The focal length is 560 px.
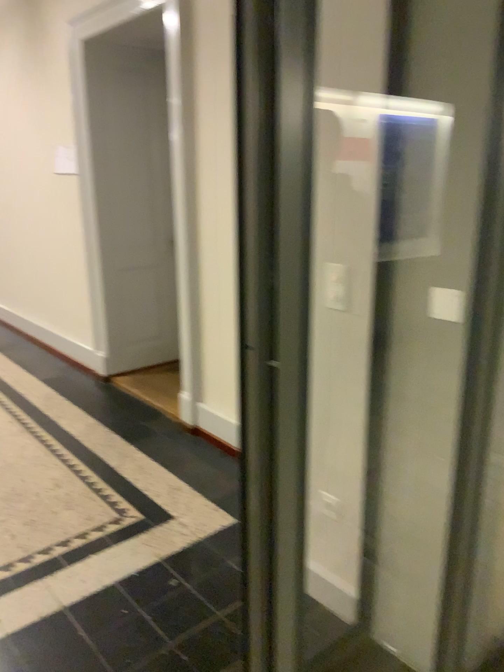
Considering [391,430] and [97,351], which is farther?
[97,351]

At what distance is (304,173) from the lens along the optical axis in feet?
3.54

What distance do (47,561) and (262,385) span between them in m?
1.48

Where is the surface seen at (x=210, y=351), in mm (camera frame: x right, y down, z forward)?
(-238, 134, 3248)

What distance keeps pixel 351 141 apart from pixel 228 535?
187 centimetres

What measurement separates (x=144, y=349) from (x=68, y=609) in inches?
99.4

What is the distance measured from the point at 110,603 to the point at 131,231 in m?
2.72

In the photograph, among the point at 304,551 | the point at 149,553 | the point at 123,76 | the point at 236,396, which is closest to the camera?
the point at 304,551

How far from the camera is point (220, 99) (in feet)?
9.18

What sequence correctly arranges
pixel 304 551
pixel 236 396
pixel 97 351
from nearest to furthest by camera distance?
pixel 304 551 → pixel 236 396 → pixel 97 351

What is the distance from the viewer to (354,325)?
1.15 m

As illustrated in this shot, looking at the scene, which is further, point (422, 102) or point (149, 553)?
point (149, 553)

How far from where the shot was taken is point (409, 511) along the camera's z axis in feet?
4.06

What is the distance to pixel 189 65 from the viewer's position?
3016 mm

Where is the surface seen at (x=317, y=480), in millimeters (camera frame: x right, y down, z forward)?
(164, 373, 1374)

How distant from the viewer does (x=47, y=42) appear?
4406mm

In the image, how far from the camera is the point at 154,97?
13.0 ft

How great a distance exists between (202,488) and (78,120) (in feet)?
8.55

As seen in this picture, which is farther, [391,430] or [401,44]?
[391,430]

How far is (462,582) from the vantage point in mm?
1254

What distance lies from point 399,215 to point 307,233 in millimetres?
181

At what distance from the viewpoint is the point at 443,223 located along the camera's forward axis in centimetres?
115

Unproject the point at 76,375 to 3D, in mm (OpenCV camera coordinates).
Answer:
(-1392, 372, 4453)
